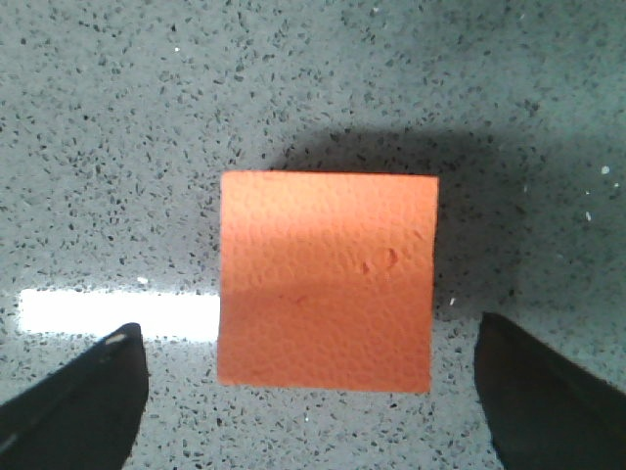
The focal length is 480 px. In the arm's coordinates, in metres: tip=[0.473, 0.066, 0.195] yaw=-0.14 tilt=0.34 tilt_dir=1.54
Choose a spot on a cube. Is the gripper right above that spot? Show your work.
Cube: at (329, 279)
Where the gripper would land: (323, 337)
Gap right in the image ≈ 0.002 m
Gap up in the image ≈ 0.016 m
Image right, in the arm's axes = (cos(yaw), sin(yaw)) = (cos(-0.14), sin(-0.14)) = (0.990, -0.140)
Image up, in the arm's axes = (-sin(yaw), cos(yaw)) = (0.140, 0.990)
Move = gap right × image right + gap up × image up = 0.002 × (0.990, -0.140) + 0.016 × (0.140, 0.990) = (0.004, 0.016) m
New position = tip + move = (0.473, 0.066) + (0.004, 0.016) = (0.477, 0.082) m
Distance to move = √(0.004² + 0.016²) = 0.016 m
Lined up (within 0.02 m)? 0.016 < 0.02, so yes
